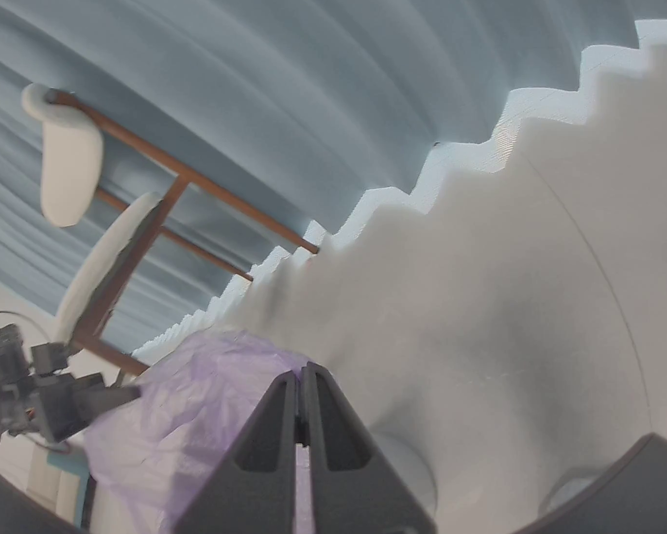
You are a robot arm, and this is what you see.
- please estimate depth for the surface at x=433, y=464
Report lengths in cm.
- 26.0 cm
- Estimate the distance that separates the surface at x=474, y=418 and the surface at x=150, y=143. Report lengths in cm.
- 70.0 cm
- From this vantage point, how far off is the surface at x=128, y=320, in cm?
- 129.3 cm
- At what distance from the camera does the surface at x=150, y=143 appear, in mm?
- 395 mm
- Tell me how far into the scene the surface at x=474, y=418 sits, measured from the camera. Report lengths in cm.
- 25.8 cm
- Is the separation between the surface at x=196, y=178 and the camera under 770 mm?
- Yes
